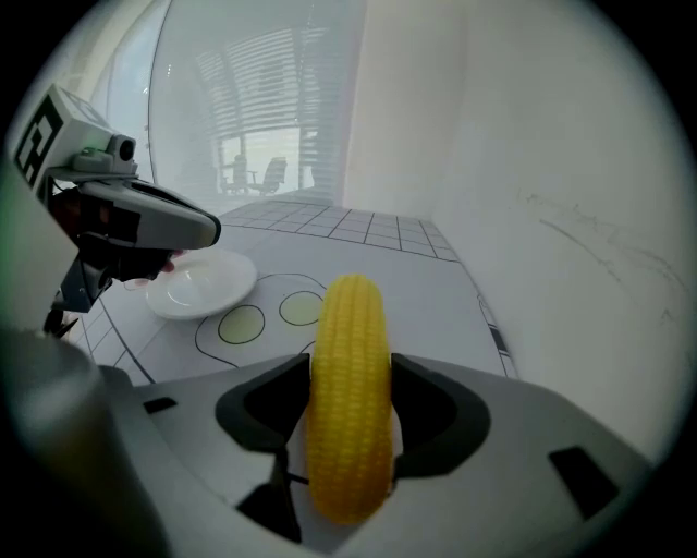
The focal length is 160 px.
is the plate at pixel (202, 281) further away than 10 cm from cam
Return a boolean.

True

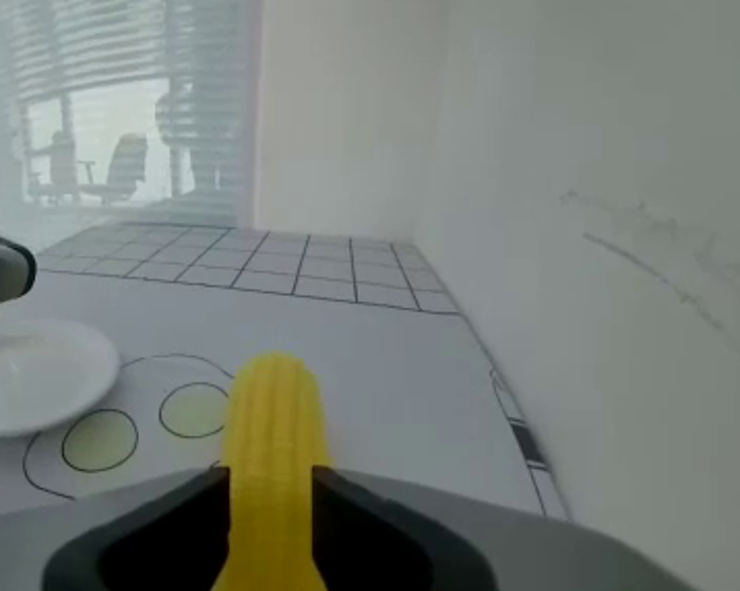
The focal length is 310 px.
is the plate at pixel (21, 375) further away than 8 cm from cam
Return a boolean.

True

